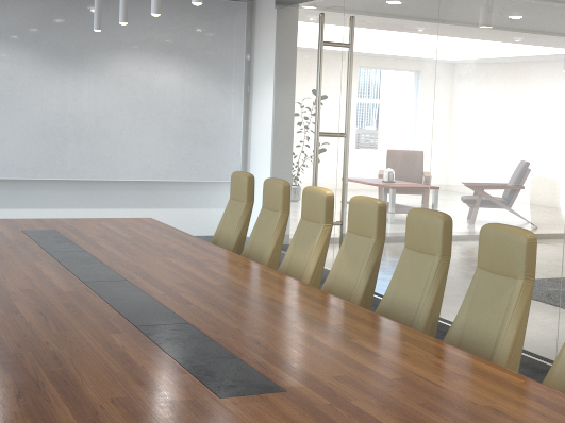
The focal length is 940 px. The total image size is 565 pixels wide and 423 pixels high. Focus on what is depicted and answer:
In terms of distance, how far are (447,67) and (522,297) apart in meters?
4.25

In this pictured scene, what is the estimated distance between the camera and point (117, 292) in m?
5.40

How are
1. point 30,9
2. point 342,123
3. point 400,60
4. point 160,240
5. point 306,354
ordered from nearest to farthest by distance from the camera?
point 306,354 → point 160,240 → point 400,60 → point 342,123 → point 30,9

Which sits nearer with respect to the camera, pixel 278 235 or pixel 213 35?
pixel 278 235

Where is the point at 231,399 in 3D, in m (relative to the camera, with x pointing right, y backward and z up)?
(-0.18, -3.46, -0.68)

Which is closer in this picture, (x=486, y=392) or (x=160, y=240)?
(x=486, y=392)

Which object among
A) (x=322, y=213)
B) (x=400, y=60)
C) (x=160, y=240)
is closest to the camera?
(x=322, y=213)

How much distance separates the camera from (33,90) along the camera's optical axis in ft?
39.7

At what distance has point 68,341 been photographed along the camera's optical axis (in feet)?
14.0

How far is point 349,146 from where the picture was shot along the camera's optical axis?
34.2ft

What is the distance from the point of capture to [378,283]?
9.83m

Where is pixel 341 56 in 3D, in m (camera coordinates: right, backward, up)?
(0.66, -10.62, 1.74)

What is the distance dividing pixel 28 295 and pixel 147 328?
3.33 feet

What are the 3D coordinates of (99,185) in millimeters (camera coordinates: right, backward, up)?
(-2388, -12735, 343)

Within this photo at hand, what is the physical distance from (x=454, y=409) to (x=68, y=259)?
12.3 ft

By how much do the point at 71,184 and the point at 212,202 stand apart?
6.29 feet

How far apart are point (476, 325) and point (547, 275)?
253cm

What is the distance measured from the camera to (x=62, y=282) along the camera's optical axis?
5.68m

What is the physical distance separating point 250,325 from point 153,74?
8455 millimetres

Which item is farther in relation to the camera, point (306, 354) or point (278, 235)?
point (278, 235)

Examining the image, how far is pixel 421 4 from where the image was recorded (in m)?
9.00

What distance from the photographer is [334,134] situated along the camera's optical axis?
1078cm

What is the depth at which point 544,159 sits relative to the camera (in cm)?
730
